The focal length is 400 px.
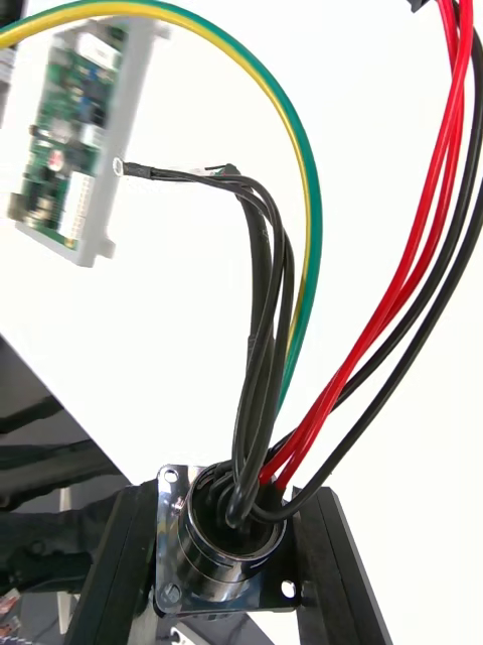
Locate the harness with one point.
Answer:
(264, 323)

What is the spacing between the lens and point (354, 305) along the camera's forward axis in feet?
1.05

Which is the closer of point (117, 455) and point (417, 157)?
point (417, 157)

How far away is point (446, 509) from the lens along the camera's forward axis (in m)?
0.27

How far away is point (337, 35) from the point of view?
34.2 centimetres

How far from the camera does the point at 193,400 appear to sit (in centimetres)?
42.5

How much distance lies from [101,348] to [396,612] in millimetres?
433

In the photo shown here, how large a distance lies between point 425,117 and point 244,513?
1.033 feet

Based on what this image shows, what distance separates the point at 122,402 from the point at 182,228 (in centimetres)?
23.2

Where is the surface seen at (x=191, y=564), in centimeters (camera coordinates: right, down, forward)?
(-1.0, 5.4, 8.6)

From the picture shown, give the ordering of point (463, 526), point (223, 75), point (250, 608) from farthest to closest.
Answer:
point (223, 75) → point (463, 526) → point (250, 608)

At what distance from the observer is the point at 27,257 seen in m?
0.70

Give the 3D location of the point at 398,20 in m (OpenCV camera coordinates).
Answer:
(0.127, -0.238, 0.309)

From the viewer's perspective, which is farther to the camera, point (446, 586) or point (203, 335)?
point (203, 335)

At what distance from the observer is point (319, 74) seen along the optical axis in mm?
351

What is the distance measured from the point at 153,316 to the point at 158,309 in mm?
12

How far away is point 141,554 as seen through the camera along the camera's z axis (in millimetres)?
80

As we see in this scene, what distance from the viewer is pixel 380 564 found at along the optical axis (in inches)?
11.71
